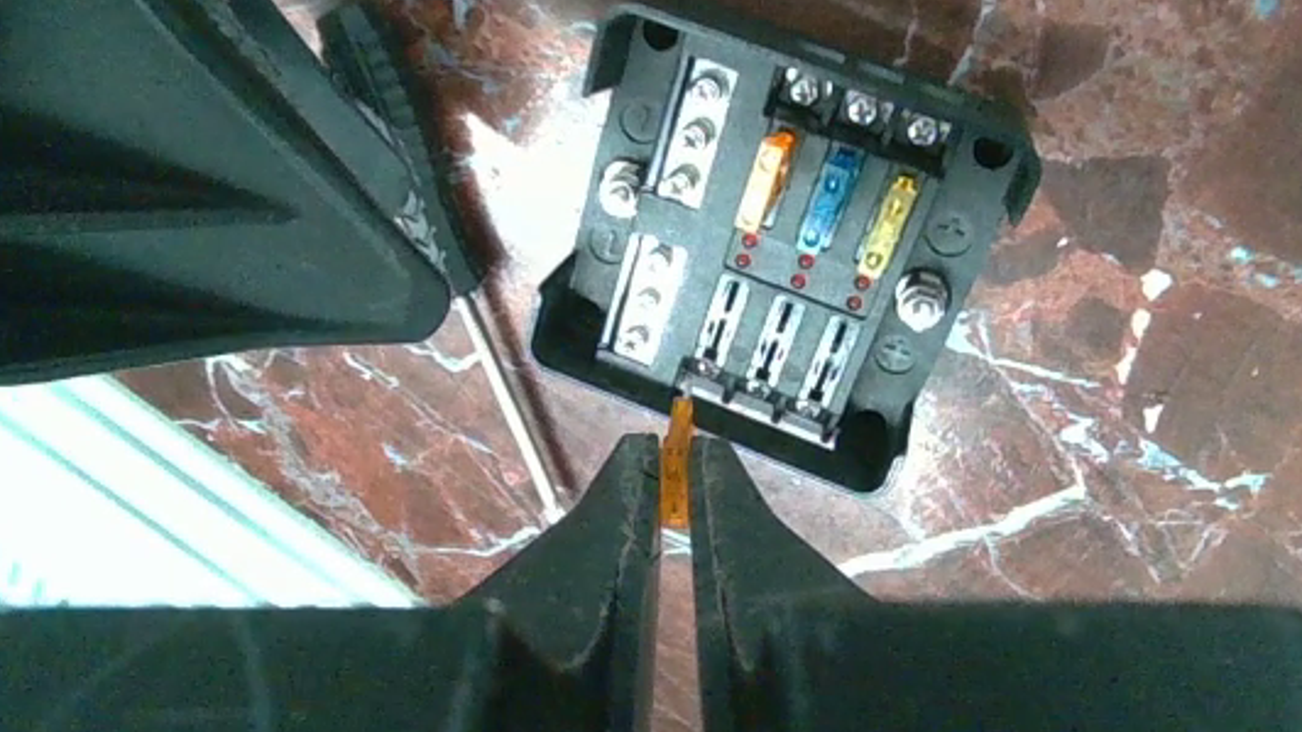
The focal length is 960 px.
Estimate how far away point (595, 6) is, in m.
0.215
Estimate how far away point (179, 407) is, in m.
0.303
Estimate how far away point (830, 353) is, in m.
0.208
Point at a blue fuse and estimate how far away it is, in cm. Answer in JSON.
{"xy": [843, 162], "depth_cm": 18.5}
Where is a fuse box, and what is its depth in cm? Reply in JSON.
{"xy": [801, 201], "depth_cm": 19.4}
